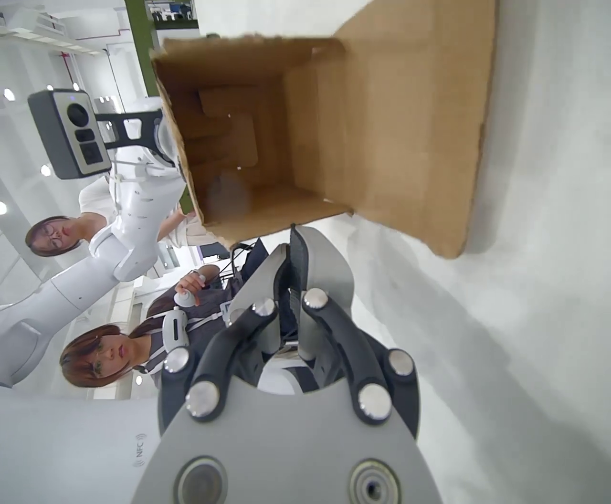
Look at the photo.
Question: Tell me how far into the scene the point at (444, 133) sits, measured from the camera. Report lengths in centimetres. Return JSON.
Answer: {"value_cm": 6.3}

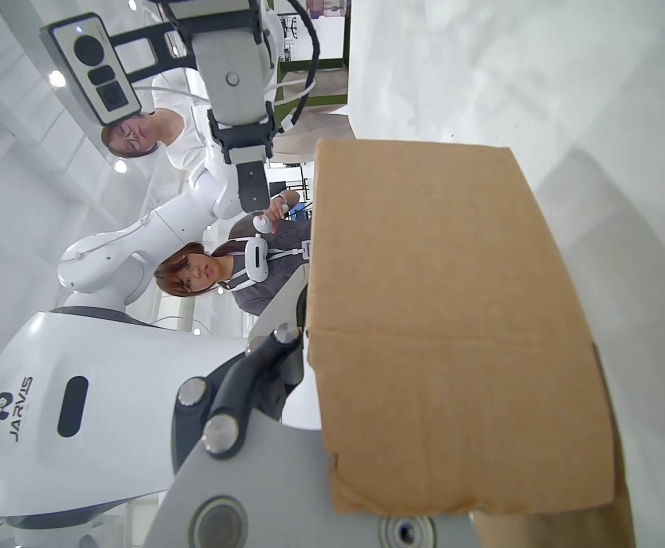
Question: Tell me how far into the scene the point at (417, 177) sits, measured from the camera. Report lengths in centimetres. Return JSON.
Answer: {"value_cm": 9.2}

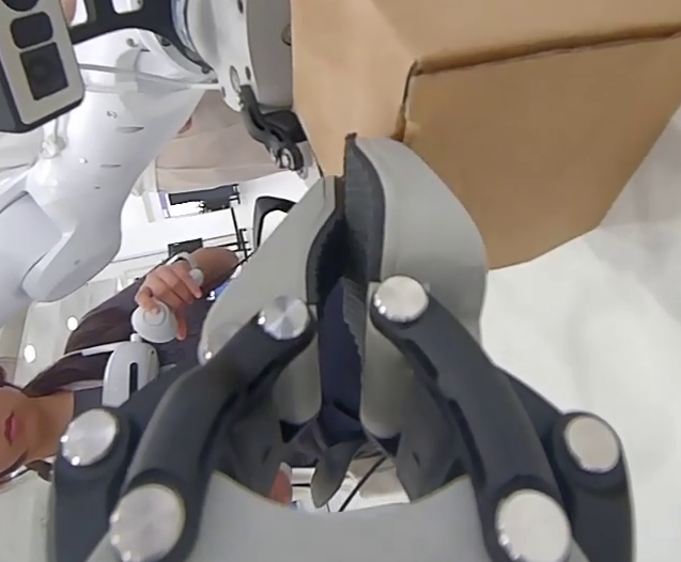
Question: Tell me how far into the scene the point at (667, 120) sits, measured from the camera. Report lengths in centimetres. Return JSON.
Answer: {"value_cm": 12.4}

